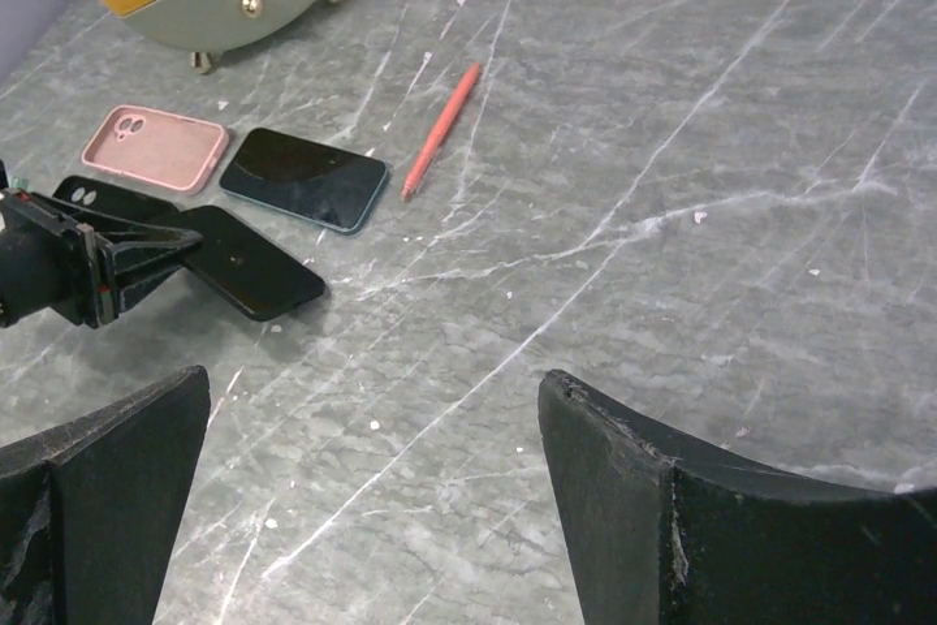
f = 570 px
- How far must I translate sideways so my jaws align with the bare phone near (257, 276)? A rough figure will do.
- 0.10 m to the left
- How far ahead along the tool axis is the bare phone near (257, 276) from the TCP? A rough figure will do.
- 0.22 m
